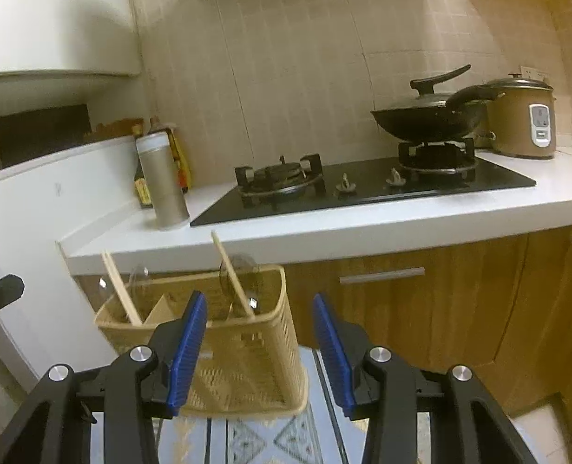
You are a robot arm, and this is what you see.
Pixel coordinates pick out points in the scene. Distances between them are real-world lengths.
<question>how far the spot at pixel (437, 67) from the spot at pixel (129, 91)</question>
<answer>~115.5 cm.</answer>
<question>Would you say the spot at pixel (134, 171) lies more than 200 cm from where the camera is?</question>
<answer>No.</answer>
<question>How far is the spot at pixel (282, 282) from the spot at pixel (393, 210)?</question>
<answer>~28.0 cm.</answer>
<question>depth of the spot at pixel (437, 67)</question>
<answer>~76.2 cm.</answer>
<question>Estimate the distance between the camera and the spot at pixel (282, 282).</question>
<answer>~23.2 cm.</answer>
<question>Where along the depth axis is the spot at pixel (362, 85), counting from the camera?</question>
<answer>~83.9 cm.</answer>
